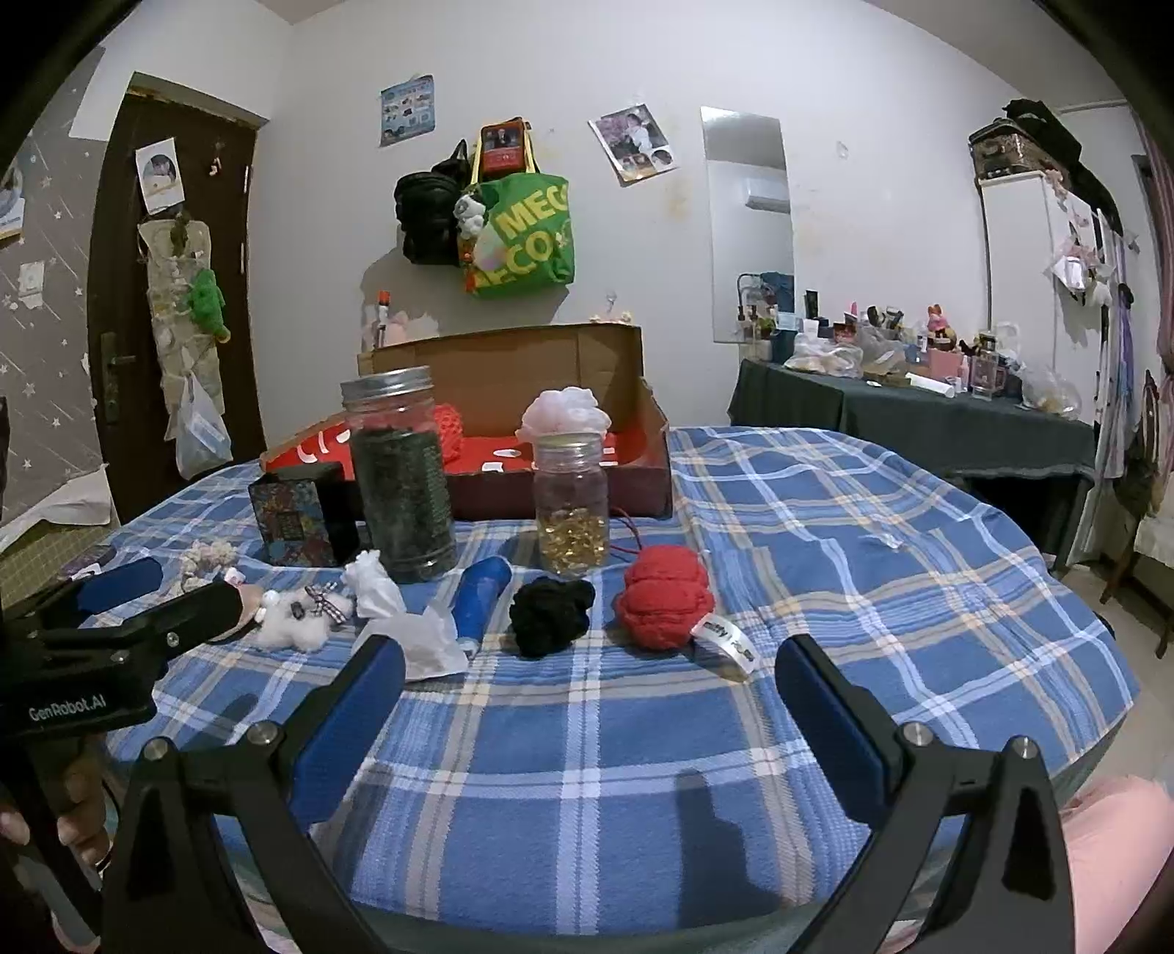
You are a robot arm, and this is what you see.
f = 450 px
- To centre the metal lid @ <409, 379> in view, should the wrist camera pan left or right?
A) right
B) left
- B
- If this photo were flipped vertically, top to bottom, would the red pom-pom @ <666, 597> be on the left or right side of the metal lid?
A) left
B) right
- B
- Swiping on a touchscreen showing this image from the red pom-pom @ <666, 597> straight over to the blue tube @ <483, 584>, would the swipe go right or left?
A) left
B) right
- A
